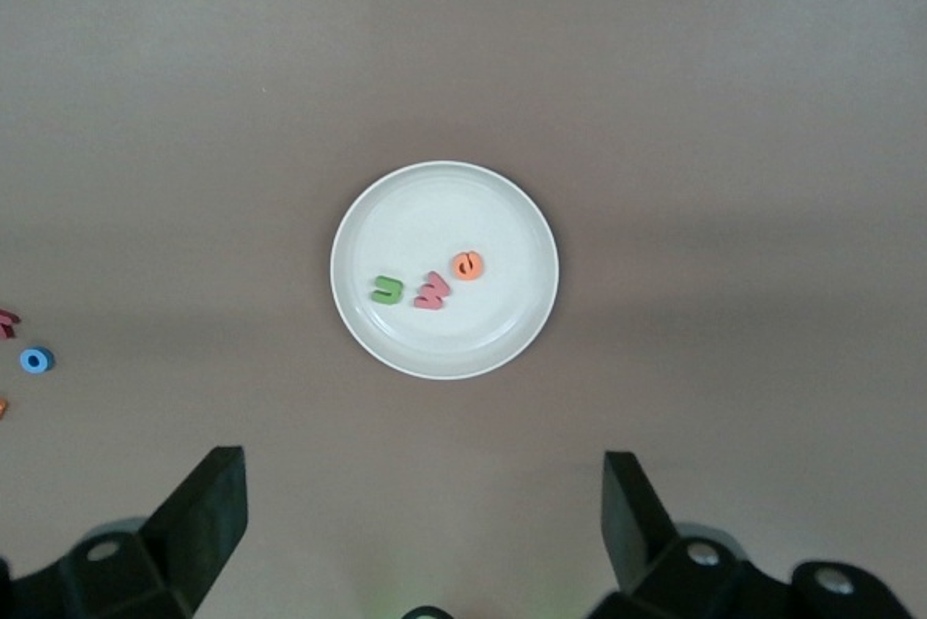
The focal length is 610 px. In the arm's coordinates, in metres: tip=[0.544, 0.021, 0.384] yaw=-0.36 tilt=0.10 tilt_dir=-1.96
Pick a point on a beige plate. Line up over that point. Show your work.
Beige plate: at (435, 202)
Where the gripper would land: (454, 218)
Error right in the image: about -0.016 m
Error up in the image: about 0.015 m
Image right, in the arm's axes = (cos(yaw), sin(yaw)) = (cos(-0.36), sin(-0.36)) = (0.936, -0.352)
Image up, in the arm's axes = (-sin(yaw), cos(yaw)) = (0.352, 0.936)
Move = error right * image right + error up * image up = -0.016 * (0.936, -0.352) + 0.015 * (0.352, 0.936) = (-0.010, 0.020) m
Target = tip + move = (0.544, 0.021) + (-0.010, 0.020) = (0.534, 0.041) m
Length of the move = sqrt((-0.010)^2 + 0.020^2) = 0.022 m
Lined up already (within 0.02 m)? 0.022 >= 0.02, so no
